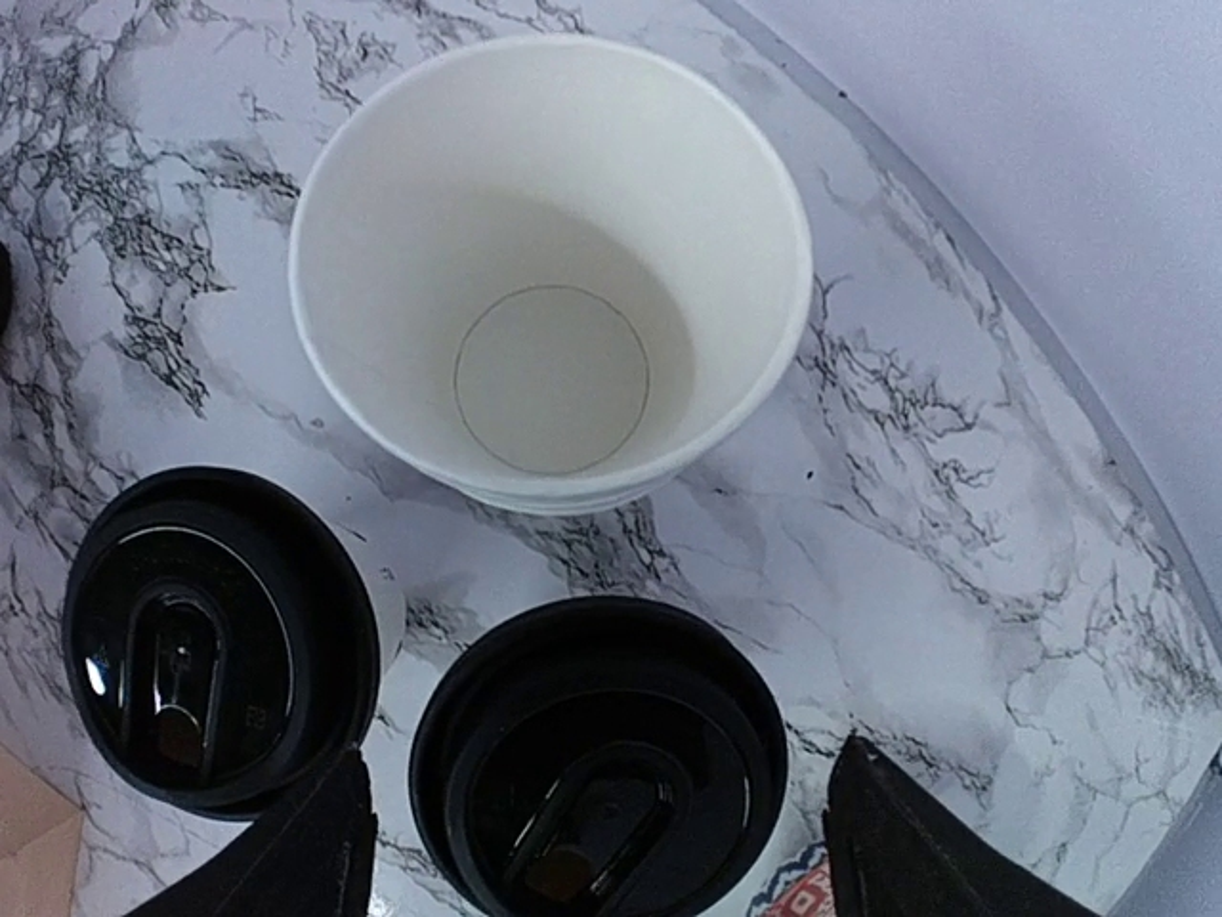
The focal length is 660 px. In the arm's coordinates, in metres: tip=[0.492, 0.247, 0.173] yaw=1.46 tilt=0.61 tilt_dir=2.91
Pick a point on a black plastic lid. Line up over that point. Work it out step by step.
Black plastic lid: at (600, 749)
Going straight down, the gripper lands at: (586, 731)
Gap right in the image ≈ 0.002 m
Gap up in the image ≈ -0.004 m
Image right, in the arm's axes = (cos(yaw), sin(yaw)) = (cos(1.46), sin(1.46)) = (0.111, 0.994)
Image up, in the arm's axes = (-sin(yaw), cos(yaw)) = (-0.994, 0.111)
Move = gap right × image right + gap up × image up = 0.002 × (0.111, 0.994) + (-0.004) × (-0.994, 0.111) = (0.004, 0.002) m
Goal = tip + move = (0.492, 0.247) + (0.004, 0.002) = (0.496, 0.249) m
Length of the move = √(0.004² + 0.002²) = 0.004 m
Lined up already (within 0.02 m)? 0.004 < 0.02, so yes
